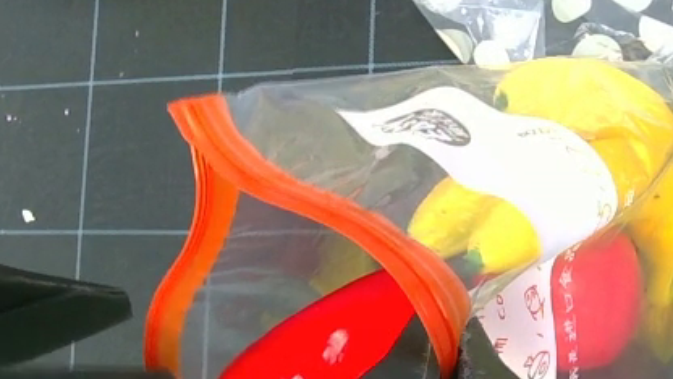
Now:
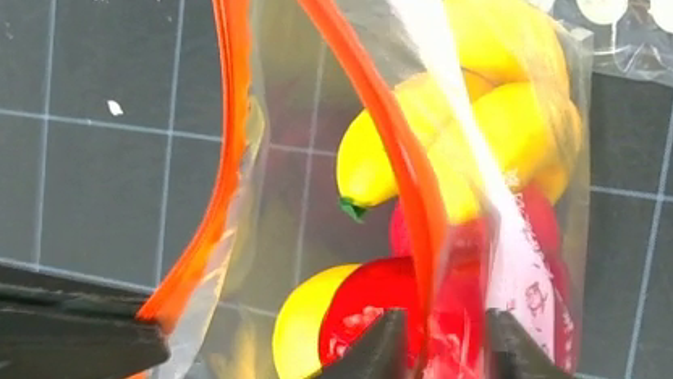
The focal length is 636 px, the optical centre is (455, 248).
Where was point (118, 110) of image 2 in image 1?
[31, 218]
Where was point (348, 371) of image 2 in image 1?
on the gripper
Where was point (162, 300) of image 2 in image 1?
moved
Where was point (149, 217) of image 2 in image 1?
hidden
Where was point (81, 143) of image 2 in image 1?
out of view
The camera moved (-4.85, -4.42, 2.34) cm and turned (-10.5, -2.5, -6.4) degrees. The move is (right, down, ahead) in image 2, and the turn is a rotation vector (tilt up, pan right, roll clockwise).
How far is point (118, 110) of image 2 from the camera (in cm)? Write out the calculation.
In image 1: (31, 218)
Lens distortion: small
With the camera's turn undone = (31, 218) rotated by (10.5, 2.5, 6.4) degrees = (70, 55)
Disparity in y = 55 − 110 = -55 px
Pixels from centre = 55 − 248 = -193 px
Depth = (focal length × move down − pixels from centre × move ahead) ÷ disparity = (636 × (-4.42) − (-193) × 2.34) ÷ (-55) = (-2811.12 − (-451.62)) ÷ (-55) = -2359.5 ÷ (-55) = 42.9 cm
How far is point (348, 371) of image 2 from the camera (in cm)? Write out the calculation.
In image 1: it moves with the camera, so can't triangulate
Estimated depth ≈ 10.3 cm
